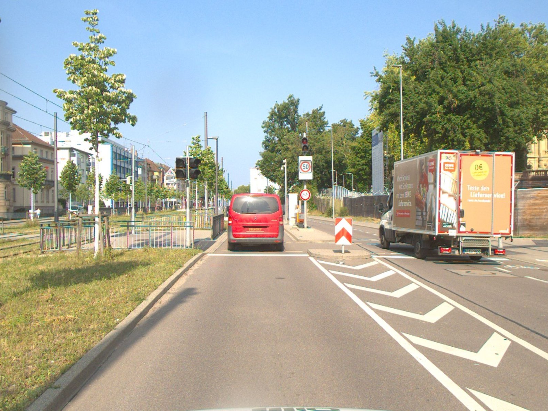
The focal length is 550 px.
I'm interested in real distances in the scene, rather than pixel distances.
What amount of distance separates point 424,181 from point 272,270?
5.92 metres

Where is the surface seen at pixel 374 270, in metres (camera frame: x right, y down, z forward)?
(2.39, 1.47, 13.23)

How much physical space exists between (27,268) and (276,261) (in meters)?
6.46

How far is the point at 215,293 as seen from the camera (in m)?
9.60

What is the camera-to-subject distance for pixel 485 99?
42.0 metres

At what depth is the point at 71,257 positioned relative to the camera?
1611cm

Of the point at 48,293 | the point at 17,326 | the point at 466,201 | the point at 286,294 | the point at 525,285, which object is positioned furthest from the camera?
the point at 466,201

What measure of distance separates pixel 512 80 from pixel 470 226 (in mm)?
36002

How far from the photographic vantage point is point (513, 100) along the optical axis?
136 feet

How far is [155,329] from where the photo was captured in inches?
261

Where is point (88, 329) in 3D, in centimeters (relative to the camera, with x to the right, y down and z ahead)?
(-209, 133, 620)

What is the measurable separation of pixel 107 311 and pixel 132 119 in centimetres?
888

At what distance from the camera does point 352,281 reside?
37.2 feet

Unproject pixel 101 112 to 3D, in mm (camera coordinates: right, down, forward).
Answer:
(-4592, -2344, 14612)

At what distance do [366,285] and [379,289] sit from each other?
1.64 feet

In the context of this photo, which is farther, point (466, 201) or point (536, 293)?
point (466, 201)

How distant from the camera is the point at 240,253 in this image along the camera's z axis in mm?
17478

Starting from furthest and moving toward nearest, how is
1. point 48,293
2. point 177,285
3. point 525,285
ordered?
point 525,285
point 177,285
point 48,293

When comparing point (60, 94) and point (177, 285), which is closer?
point (177, 285)

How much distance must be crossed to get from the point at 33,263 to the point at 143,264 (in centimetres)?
403

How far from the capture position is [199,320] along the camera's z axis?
7.24m

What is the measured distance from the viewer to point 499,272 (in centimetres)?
1361

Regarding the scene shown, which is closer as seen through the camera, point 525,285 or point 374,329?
point 374,329
